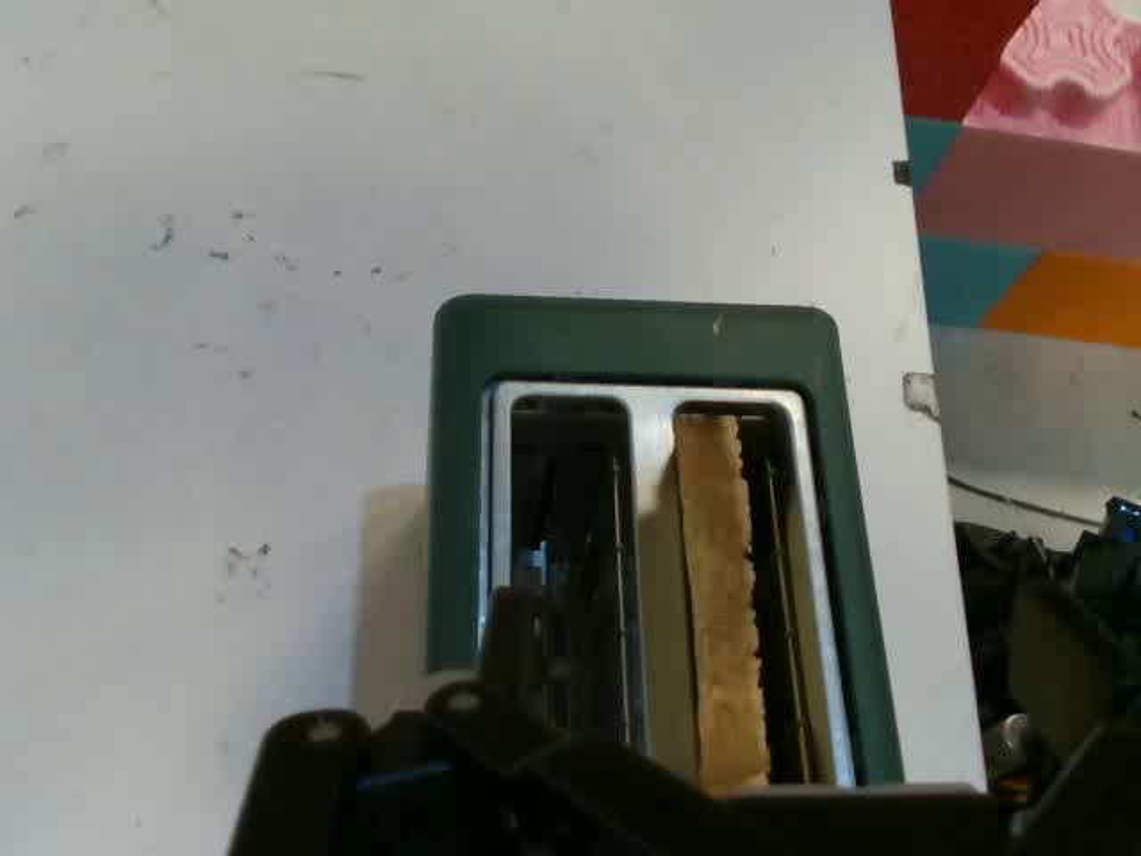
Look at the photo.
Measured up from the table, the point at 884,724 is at 15.5 cm.
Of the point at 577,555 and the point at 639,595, the point at 577,555 is lower.
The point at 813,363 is 15.9 cm above the table.
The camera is 43.4 cm above the table.
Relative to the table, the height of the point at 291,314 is 0.0 cm.
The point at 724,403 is 15.9 cm above the table.
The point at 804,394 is 15.8 cm above the table.
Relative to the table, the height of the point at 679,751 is 15.9 cm.
